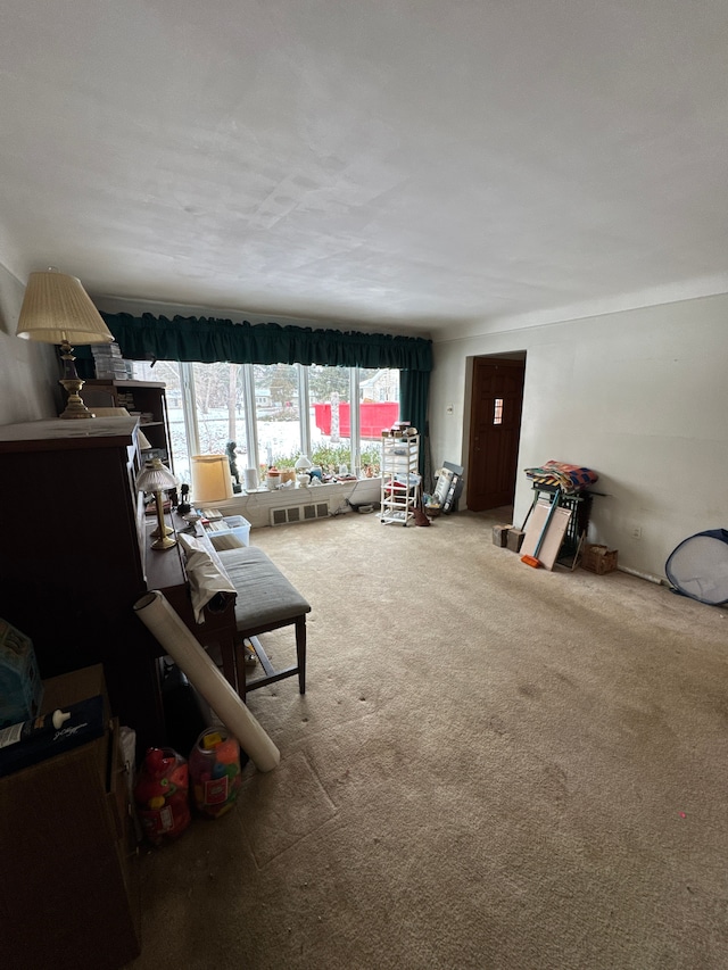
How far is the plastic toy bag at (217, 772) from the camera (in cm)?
141.6
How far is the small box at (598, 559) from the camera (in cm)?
340.6
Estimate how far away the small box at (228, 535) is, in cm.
284.0
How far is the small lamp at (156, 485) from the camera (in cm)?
162.4
